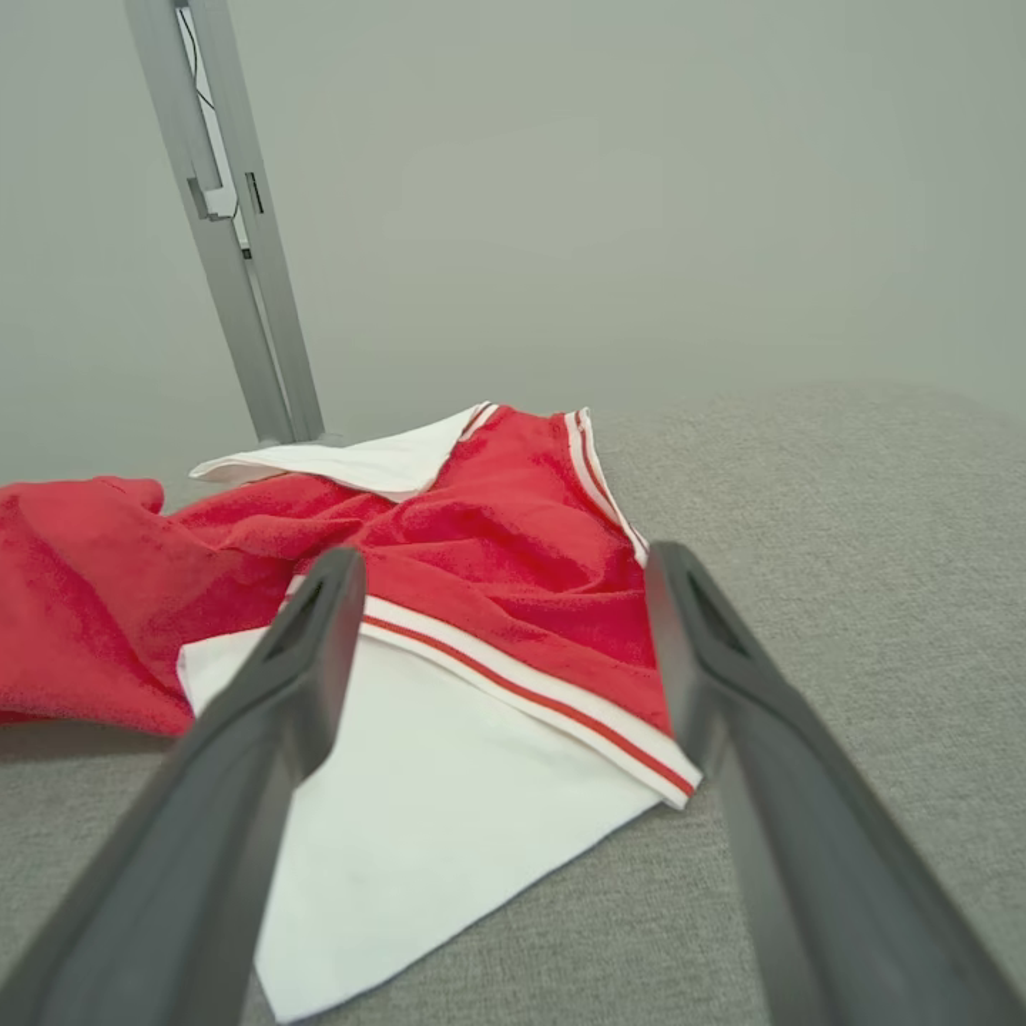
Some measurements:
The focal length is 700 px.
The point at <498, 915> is zero centimetres above the table.
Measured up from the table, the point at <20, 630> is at five centimetres.
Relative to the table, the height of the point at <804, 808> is thirteen centimetres.
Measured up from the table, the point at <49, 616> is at five centimetres.
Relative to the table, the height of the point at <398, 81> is eighteen centimetres.
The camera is nineteen centimetres above the table.
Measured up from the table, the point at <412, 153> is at twelve centimetres.
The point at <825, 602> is zero centimetres above the table.
